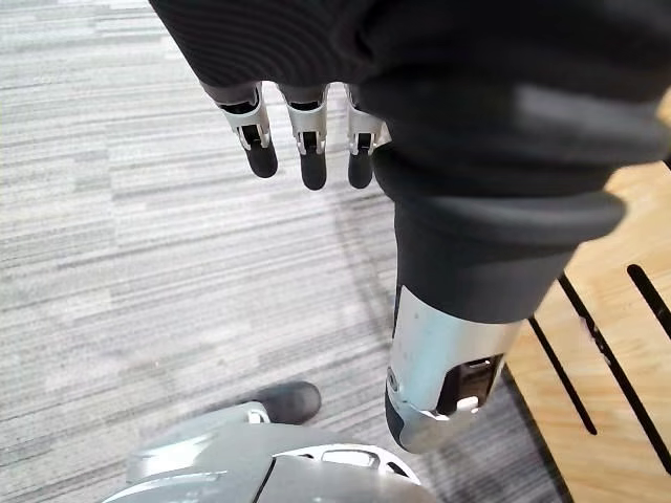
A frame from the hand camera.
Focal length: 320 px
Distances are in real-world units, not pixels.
[request] If I drew a straight line from the spot at pixel column 620, row 316 to the spot at pixel column 439, row 184, how long would it be?
[reply] 47.8 centimeters
[request] I'd like to know which is nearer the camera: the spot at pixel column 579, row 43 or the spot at pixel column 466, row 332.
[reply] the spot at pixel column 579, row 43
[request] Is the spot at pixel column 439, row 184 further back in the scene than the spot at pixel column 647, row 465?
[reply] no
[request] Please tell me the depth of the spot at pixel column 114, row 109 as seen from the camera.
[reply] 76.3 centimeters
